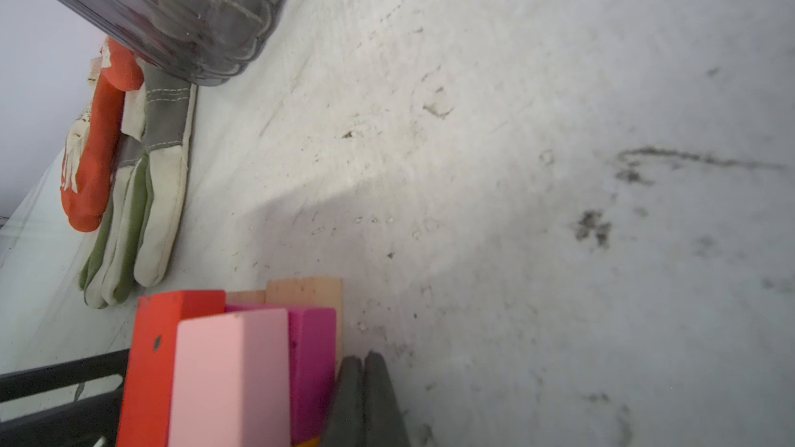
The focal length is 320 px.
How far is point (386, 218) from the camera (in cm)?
11.0
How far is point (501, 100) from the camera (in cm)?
9.6
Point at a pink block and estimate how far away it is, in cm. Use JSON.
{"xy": [230, 378], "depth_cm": 7.3}
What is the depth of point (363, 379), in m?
0.083
